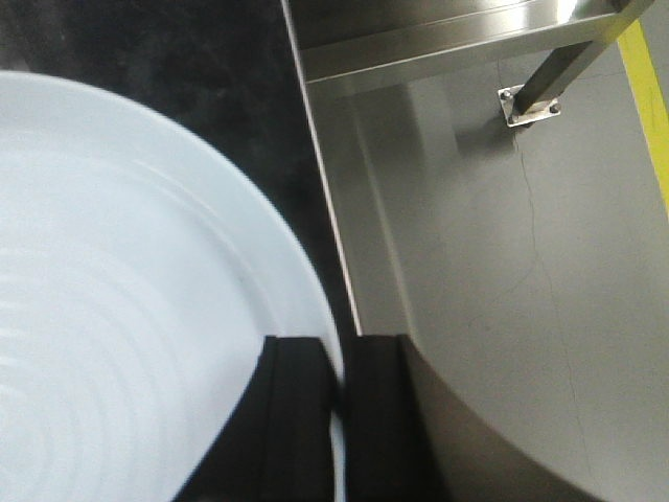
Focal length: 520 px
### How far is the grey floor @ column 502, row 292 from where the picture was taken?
37.6 inches from the camera.

